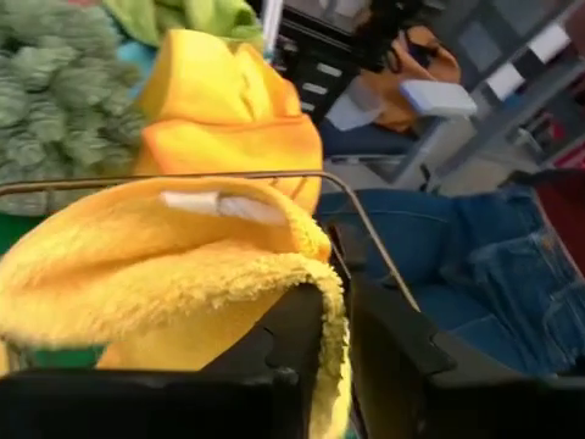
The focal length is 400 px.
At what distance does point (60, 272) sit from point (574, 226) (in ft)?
2.33

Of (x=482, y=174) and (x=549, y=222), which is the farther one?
(x=482, y=174)

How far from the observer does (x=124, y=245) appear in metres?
0.12

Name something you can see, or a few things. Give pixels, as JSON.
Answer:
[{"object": "yellow towel", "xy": [333, 340]}]

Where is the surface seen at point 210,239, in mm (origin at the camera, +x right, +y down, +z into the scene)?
(-26, 6, 124)

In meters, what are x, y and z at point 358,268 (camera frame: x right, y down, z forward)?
(0.061, 0.045, 0.364)

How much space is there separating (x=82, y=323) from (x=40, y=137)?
5.61 inches

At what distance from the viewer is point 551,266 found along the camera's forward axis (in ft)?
1.97

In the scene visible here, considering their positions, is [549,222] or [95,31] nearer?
[95,31]

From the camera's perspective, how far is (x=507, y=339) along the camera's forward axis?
0.61 metres

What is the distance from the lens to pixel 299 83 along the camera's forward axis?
71.6 centimetres

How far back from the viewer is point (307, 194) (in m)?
0.31

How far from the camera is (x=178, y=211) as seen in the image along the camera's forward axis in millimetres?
125

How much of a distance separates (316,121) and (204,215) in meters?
0.72

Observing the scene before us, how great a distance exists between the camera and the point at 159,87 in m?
0.25

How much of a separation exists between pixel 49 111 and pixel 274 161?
141mm

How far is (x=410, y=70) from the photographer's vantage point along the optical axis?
1.09 metres

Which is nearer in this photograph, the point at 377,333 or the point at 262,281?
the point at 377,333
